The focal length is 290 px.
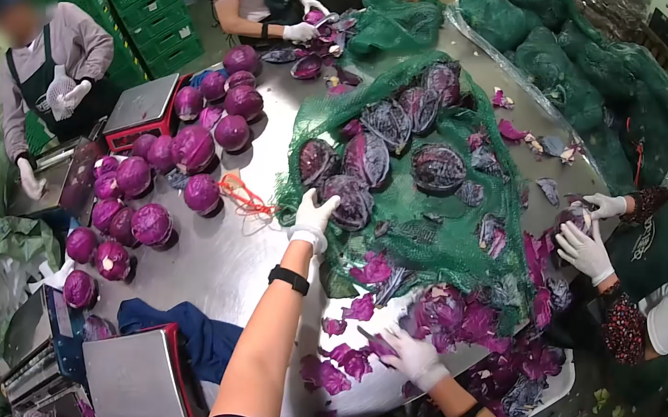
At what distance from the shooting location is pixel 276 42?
0.995 m

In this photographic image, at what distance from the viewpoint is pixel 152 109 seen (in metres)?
0.777

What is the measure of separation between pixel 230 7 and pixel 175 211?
2.404ft

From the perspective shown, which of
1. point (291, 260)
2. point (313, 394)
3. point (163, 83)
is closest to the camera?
point (291, 260)

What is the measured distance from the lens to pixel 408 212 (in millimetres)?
671

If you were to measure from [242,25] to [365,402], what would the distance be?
1178mm

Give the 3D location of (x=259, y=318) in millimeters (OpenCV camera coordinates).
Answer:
(-101, 154, 375)

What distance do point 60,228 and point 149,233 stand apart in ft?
1.729

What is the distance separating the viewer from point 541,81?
79.8cm

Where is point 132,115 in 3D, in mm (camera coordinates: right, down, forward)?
(-687, -311, 781)

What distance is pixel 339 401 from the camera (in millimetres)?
492

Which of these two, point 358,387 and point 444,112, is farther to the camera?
point 444,112

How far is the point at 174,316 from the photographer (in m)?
0.562

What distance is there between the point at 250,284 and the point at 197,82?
2.575 ft

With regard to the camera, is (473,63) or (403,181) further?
(473,63)

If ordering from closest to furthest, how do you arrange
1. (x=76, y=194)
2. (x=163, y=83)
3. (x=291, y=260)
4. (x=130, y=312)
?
(x=291, y=260) < (x=130, y=312) < (x=76, y=194) < (x=163, y=83)

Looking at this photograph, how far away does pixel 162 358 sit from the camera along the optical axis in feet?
1.432

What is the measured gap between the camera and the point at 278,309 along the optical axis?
39.0cm

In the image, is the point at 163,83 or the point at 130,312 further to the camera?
the point at 163,83

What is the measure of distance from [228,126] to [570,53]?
4.569 ft

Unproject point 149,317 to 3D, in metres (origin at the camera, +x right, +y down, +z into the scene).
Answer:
(-0.445, 0.276, 0.569)

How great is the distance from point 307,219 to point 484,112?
0.600 m

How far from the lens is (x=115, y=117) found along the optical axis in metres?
0.787
